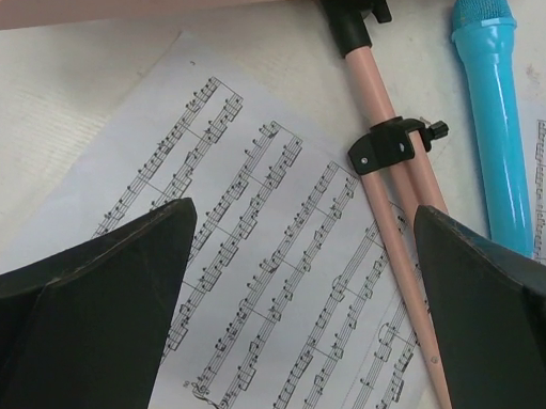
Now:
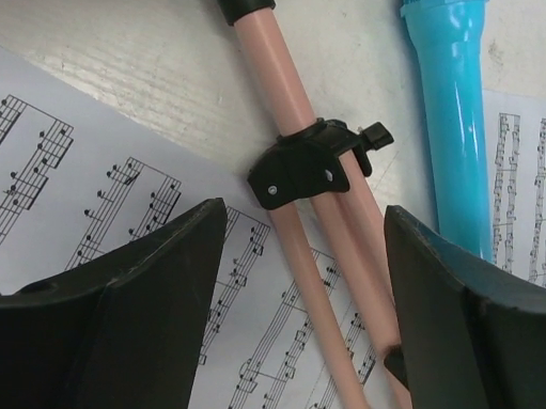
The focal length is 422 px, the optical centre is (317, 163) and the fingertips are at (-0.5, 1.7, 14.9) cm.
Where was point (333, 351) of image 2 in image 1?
[405, 280]
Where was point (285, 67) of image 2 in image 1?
[377, 83]
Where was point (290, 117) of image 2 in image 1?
[378, 113]
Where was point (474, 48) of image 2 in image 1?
[507, 60]
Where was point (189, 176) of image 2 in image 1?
[309, 138]
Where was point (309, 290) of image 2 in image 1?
[387, 229]
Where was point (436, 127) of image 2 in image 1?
[481, 122]
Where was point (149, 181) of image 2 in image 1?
[283, 137]
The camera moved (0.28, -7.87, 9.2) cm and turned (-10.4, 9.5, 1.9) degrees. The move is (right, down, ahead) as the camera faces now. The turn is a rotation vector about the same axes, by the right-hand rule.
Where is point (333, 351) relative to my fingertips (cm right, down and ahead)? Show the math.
In image 1: (405, 280)
Lens distortion: small
Corrected for the turn = (405, 280) rotated by (10.4, -9.5, -1.9) degrees = (334, 197)
Shift in y = 197 − 351 = -154 px
Pixels from centre = 197 − 163 = 34 px
Depth = (focal length × move down − pixels from centre × move ahead) ÷ shift = (422 × (-7.87) − 34 × 9.2) ÷ (-154) = (-3321.14 − 312.8) ÷ (-154) = -3633.94 ÷ (-154) = 23.6 cm
Right of the camera = (x − centre x) × depth ÷ focal length = (333 − 317) × 23.6 ÷ 422 = 0.9 cm
Down from the camera = (y − centre y) × depth ÷ focal length = (351 − 163) × 23.6 ÷ 422 = 10.5 cm
From the fingertips = (right, down, depth) − fingertips = (0.9, 10.5, 23.6) − (-0.5, 1.7, 14.9) = (1.4, 8.8, 8.7) cm
Between the fingers? no
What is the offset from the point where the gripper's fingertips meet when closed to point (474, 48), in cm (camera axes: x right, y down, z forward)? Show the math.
In image 1: (507, 60)
Lens distortion: small
Corrected for the turn = (507, 60) rotated by (10.4, -9.5, -1.9) degrees = (432, -22)
Shift in y = -22 − 48 = -70 px
Pixels from centre = -22 − 163 = -185 px
Depth = (focal length × move down − pixels from centre × move ahead) ÷ shift = (422 × (-7.87) − (-185) × 9.2) ÷ (-70) = (-3321.14 − (-1702)) ÷ (-70) = -1619.14 ÷ (-70) = 23.1 cm
Right of the camera = (x − centre x) × depth ÷ focal length = (474 − 317) × 23.1 ÷ 422 = 8.6 cm
Down from the camera = (y − centre y) × depth ÷ focal length = (48 − 163) × 23.1 ÷ 422 = -6.3 cm
From the fingertips = (right, down, depth) − fingertips = (8.6, -6.3, 23.1) − (-0.5, 1.7, 14.9) = (9.1, -8.0, 8.2) cm
Between the fingers? no
